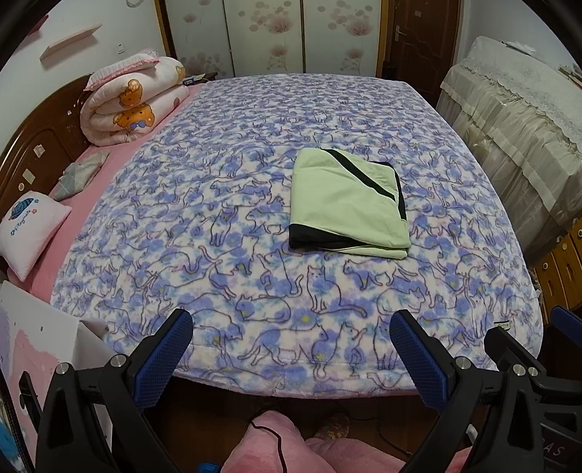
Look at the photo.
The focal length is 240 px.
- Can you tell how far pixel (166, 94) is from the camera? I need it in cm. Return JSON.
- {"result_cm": 108.7}
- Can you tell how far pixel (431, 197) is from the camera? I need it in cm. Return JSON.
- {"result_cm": 58.2}
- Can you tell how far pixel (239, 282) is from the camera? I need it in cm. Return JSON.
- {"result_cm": 47.1}
